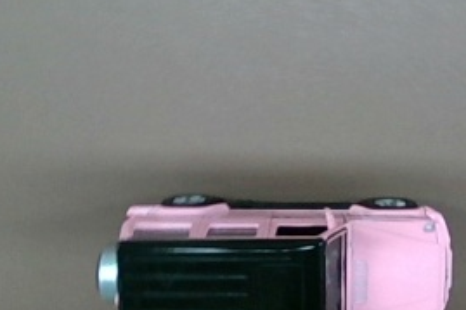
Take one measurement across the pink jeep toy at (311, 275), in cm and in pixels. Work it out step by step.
True size ~ 12.6 cm
Opposite edges: (97, 274), (449, 277)
Size in the image = sqrt((449 - 97)**2 + (277 - 274)**2) = 352 px
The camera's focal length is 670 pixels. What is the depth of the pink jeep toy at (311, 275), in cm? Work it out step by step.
Distance from the camera = focal length * true size / size in the image = 670 * 12.6 / 352 = 24.0 cm
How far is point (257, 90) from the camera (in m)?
0.262
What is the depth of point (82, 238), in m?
0.267
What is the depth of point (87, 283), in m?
0.270
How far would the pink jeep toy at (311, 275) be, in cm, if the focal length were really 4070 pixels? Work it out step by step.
Distance from the camera = focal length * true size / size in the image = 4070 * 12.6 / 352 = 145.7 cm
